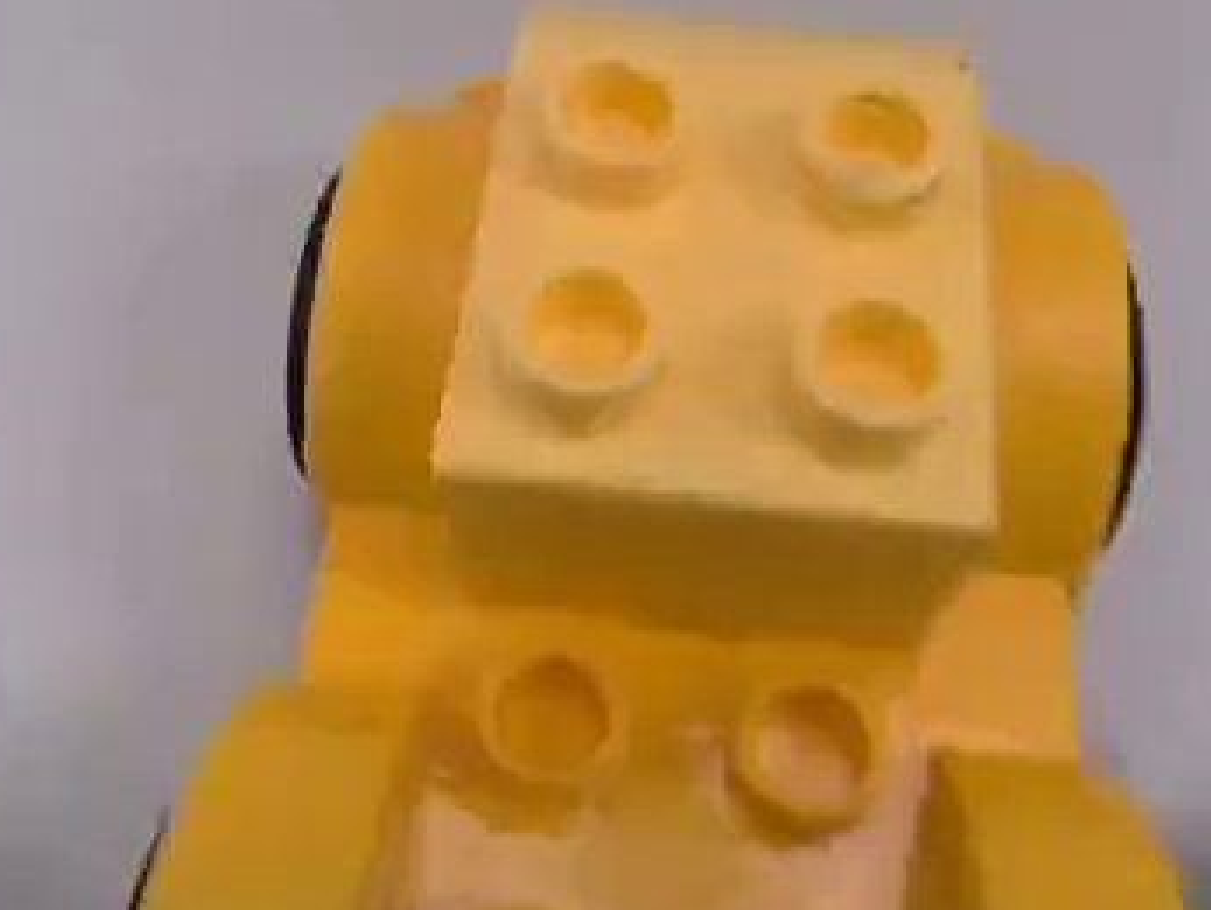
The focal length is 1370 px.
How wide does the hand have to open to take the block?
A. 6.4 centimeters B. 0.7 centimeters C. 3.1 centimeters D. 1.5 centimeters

C

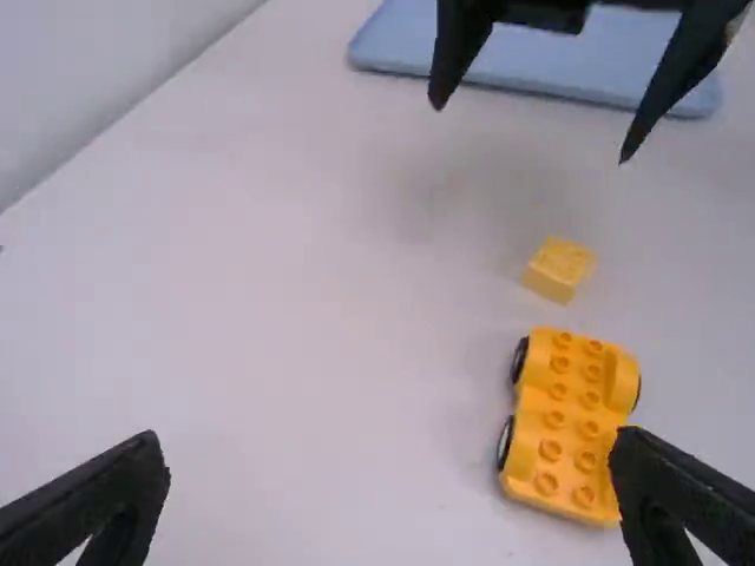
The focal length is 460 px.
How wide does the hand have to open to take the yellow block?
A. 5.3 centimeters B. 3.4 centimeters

B

